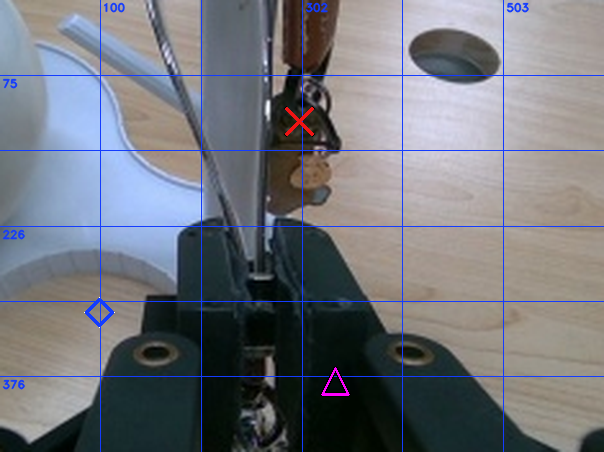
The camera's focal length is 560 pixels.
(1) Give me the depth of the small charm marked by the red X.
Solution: around 18.2 centimeters
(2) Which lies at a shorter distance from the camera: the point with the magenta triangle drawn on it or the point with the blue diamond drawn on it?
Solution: the point with the magenta triangle drawn on it
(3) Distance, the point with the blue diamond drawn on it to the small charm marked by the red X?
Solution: around 11.0 centimeters
